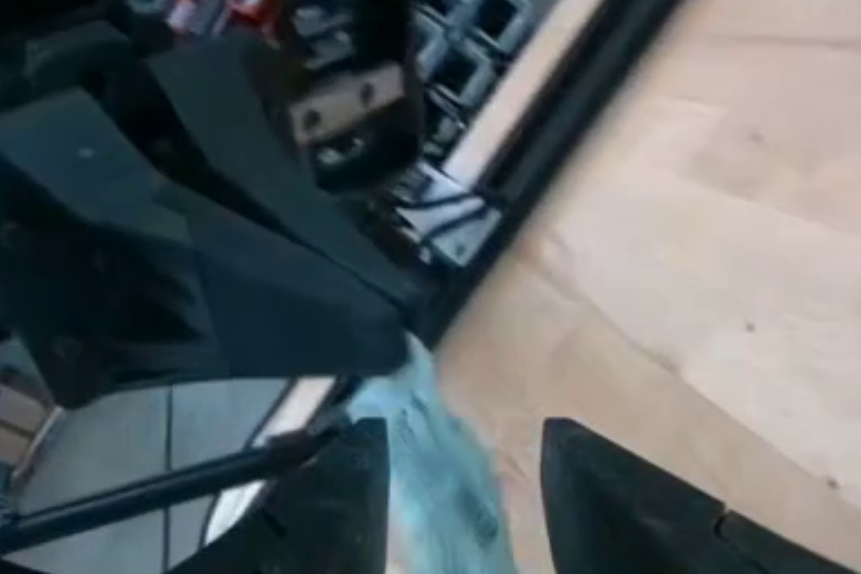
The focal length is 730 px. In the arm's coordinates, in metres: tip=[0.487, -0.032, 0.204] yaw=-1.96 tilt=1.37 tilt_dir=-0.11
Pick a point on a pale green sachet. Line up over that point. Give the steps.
Pale green sachet: at (447, 503)
Where the gripper would land: (461, 445)
Gap right in the picture ≈ -0.002 m
Gap up in the picture ≈ -0.011 m
Picture right, in the arm's axes = (cos(yaw), sin(yaw)) = (cos(-1.96), sin(-1.96)) = (-0.379, -0.925)
Picture up, in the arm's axes = (-sin(yaw), cos(yaw)) = (0.925, -0.379)
Move = gap right · picture right + gap up · picture up = -0.002 · (-0.379, -0.925) + (-0.011) · (0.925, -0.379) = (-0.009, 0.006) m
Target = tip + move = (0.487, -0.032) + (-0.009, 0.006) = (0.478, -0.026) m
Distance to move = √((-0.009)² + 0.006²) = 0.011 m
Already lined up (within 0.02 m)? 0.011 < 0.02, so yes
